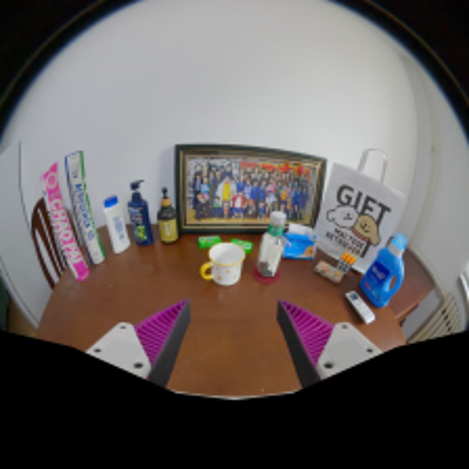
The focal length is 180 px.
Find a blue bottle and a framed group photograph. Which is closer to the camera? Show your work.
Blue bottle: pixel (386, 271), depth ≈ 40.6 cm
Framed group photograph: pixel (250, 185), depth ≈ 67.5 cm
Comparison: 40.6 < 67.5
Closer to the camera: blue bottle
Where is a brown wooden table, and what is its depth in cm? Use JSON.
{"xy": [210, 336], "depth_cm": 36.9}
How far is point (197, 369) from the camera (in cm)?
29.4
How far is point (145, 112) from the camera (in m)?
0.510
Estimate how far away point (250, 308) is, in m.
0.447
